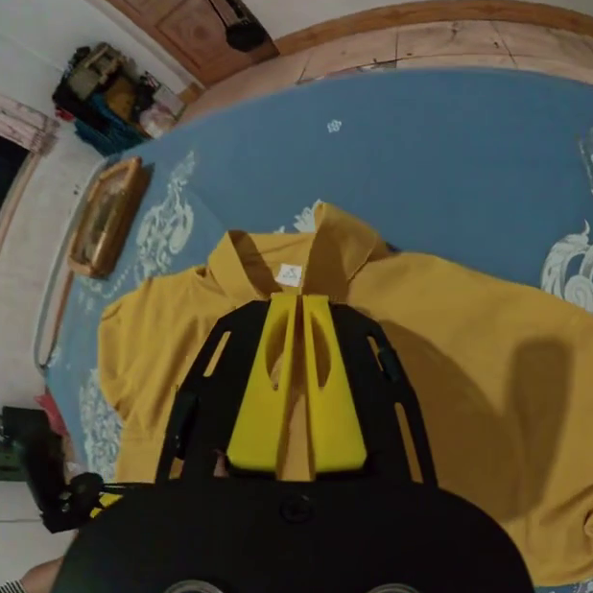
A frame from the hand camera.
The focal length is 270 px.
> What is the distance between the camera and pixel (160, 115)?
about 2.824 m
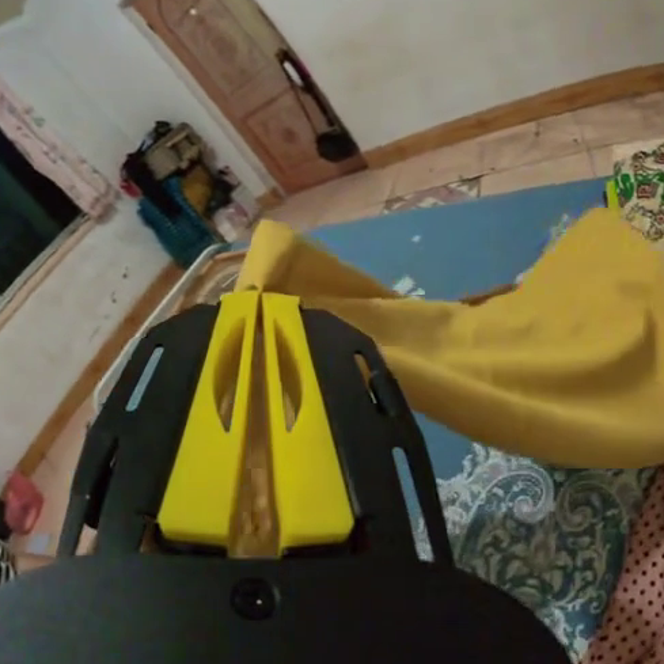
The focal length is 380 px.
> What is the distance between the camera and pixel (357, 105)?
about 3.154 m
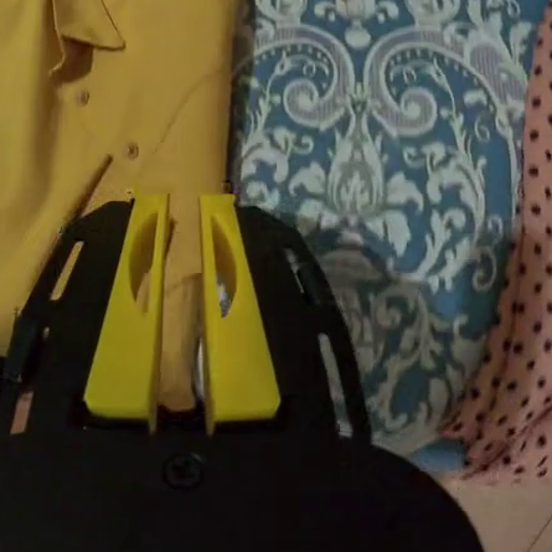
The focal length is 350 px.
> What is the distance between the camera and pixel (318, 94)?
about 0.290 m
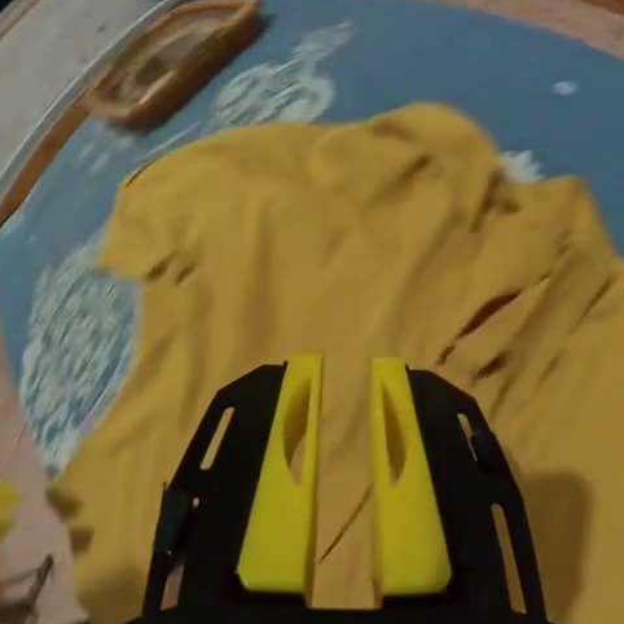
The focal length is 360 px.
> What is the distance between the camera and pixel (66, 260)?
about 0.645 m
